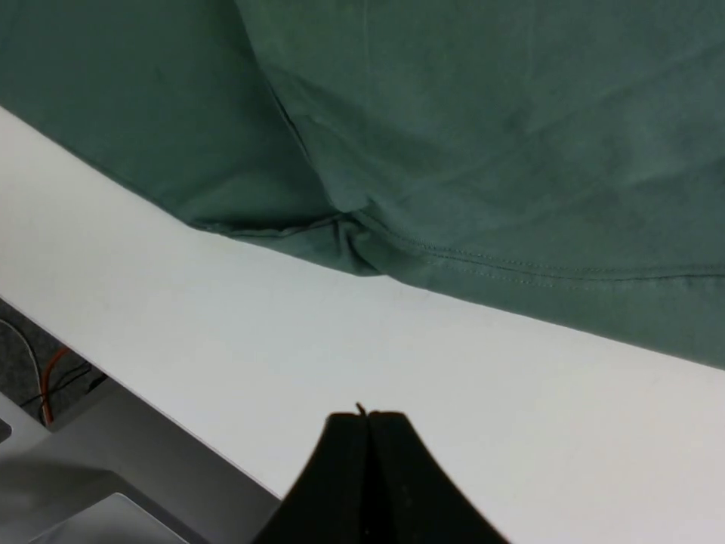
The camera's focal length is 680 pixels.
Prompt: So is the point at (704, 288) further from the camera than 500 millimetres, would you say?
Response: no

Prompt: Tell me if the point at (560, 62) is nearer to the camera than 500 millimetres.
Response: yes

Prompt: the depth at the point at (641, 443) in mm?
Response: around 263 millimetres

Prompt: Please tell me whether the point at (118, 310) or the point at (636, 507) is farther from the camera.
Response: the point at (118, 310)

